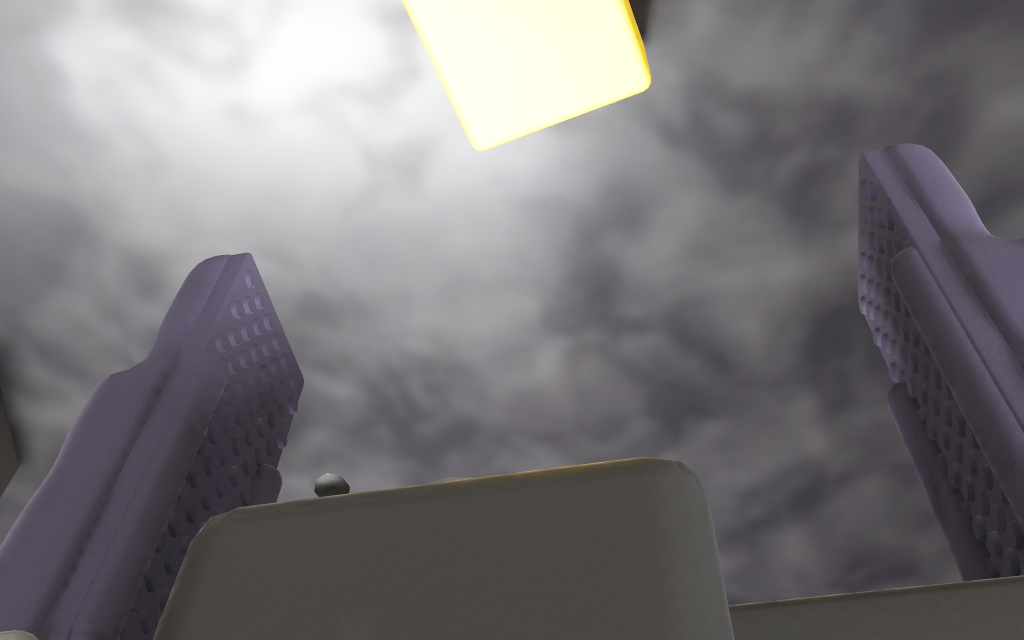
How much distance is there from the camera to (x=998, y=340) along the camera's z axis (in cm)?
10.4

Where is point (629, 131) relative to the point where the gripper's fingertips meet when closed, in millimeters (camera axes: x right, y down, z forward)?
(27, -48, 123)

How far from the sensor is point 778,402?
0.34m

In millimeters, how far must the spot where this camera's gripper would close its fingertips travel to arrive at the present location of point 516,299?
159

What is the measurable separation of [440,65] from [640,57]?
0.05m

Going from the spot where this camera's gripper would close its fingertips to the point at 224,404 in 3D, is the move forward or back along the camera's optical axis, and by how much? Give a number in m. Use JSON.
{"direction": "back", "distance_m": 0.019}

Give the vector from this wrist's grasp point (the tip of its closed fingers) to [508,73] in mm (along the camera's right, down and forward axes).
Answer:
(-8, -55, 85)

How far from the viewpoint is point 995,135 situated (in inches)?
10.96

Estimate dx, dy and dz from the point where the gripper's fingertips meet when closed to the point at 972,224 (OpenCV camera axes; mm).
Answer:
(51, -5, -35)

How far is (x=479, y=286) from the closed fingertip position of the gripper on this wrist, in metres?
0.16

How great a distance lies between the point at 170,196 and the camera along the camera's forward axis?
298 millimetres

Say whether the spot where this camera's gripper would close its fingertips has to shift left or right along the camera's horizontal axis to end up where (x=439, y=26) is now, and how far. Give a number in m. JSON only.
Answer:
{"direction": "left", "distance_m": 0.025}

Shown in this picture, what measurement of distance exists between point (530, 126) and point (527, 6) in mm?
31

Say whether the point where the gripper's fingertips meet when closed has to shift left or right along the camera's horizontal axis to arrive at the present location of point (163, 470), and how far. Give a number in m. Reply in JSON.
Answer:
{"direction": "left", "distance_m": 0.049}

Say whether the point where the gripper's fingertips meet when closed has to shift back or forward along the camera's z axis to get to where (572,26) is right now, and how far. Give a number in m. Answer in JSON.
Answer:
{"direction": "forward", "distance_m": 0.077}

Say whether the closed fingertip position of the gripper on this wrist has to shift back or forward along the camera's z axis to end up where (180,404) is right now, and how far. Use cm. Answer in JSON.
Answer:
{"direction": "back", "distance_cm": 3.2}

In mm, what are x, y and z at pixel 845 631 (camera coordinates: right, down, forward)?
(24, 22, 68)

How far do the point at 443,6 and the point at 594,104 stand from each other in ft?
0.15

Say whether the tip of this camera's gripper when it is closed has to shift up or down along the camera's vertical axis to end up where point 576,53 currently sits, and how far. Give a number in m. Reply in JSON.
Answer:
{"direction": "up", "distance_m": 0.059}

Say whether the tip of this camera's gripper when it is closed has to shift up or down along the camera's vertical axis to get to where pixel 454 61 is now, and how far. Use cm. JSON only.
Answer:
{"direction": "up", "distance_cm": 5.7}
